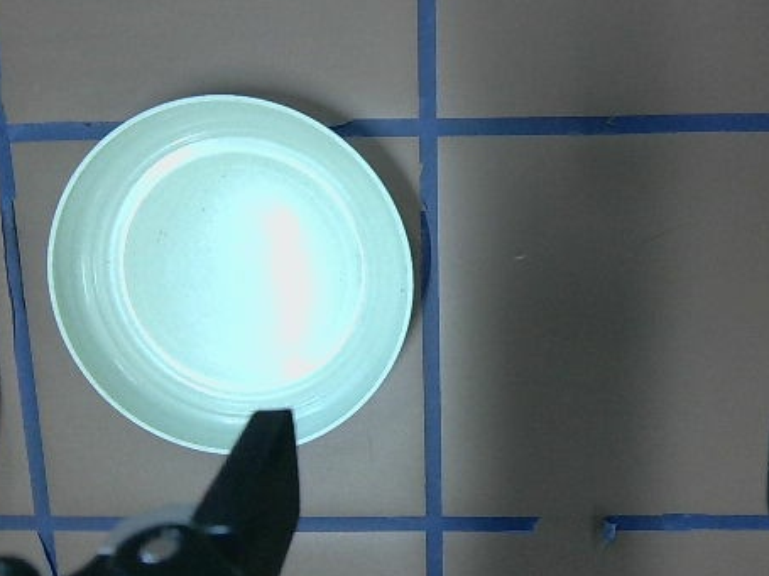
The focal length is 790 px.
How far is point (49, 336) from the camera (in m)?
0.457
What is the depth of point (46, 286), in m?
0.450
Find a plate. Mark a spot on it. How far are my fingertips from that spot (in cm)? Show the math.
Where the fingertips would meet: pixel (531, 431), depth ≈ 15.9 cm
Plate: pixel (230, 259), depth ≈ 44.0 cm
Forward = object depth − fingertip depth = 44.0 − 15.9 = 28.1 cm
Right of the fingertips ≈ -14.7 cm
Down from the fingertips ≈ -2.8 cm
Total distance = √(forward² + right² + down²) = √(28.1² + (-14.7)² + (-2.8)²) = 31.8 cm
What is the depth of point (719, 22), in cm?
41.7
